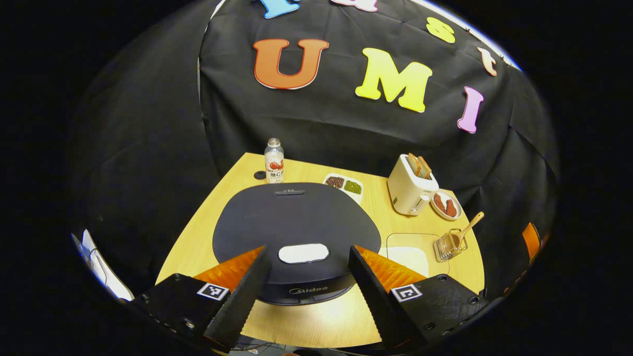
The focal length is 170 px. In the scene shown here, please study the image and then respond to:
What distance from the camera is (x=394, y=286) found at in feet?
0.242

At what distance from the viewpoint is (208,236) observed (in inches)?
14.03

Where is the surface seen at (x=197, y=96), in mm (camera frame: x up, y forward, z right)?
(434, 546, -556)

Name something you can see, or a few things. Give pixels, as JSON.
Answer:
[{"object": "rice cooker", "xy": [297, 227]}, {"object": "bench", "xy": [318, 321]}, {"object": "wire chopstick holder", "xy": [450, 246]}, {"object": "wooden spoon", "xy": [467, 228]}]

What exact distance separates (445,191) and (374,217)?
1.492ft

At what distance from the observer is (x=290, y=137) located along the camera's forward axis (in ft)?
2.398

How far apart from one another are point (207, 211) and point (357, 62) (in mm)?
803

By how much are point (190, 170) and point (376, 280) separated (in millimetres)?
920

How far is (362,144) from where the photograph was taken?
2.415ft

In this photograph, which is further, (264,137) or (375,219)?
(264,137)

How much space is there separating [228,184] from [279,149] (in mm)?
236

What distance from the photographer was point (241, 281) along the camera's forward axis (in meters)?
0.078

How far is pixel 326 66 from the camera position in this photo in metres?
0.520

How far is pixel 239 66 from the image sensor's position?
1.674ft

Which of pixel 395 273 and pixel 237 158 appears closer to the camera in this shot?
pixel 395 273

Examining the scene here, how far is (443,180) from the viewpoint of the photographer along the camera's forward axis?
74.3cm

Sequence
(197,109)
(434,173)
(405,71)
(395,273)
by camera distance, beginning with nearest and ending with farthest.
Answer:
(395,273) < (405,71) < (197,109) < (434,173)

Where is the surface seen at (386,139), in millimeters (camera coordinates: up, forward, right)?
(201, 710, 322)
